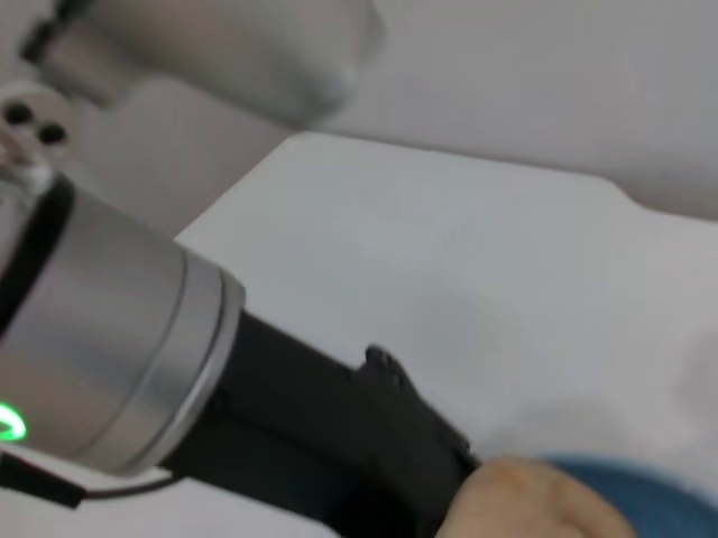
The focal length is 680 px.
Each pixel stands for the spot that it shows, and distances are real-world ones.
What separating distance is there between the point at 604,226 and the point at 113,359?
395mm

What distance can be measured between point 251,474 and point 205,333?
5.0 centimetres

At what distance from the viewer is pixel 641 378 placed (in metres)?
0.389

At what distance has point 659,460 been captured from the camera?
13.80 inches

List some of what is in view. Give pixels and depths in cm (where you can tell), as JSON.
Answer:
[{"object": "bowl", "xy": [638, 489], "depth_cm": 33.4}, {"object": "pastry", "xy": [523, 502]}]

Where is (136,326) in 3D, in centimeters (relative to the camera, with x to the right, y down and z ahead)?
(-5.9, 1.4, 17.6)

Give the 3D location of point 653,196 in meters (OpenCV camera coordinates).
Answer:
(0.210, -0.054, 0.503)

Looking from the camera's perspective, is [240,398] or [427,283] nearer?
[240,398]

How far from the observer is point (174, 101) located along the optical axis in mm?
876

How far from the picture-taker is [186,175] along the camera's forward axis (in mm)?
1006

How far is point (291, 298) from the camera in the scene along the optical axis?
53.7cm

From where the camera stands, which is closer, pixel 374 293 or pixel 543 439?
pixel 543 439

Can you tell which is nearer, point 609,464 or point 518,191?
point 609,464

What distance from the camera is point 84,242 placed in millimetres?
174

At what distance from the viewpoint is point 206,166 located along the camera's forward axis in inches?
37.68

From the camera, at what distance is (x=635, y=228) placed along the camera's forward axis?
0.475 metres

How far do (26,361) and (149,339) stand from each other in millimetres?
29

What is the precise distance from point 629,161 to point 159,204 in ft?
2.656
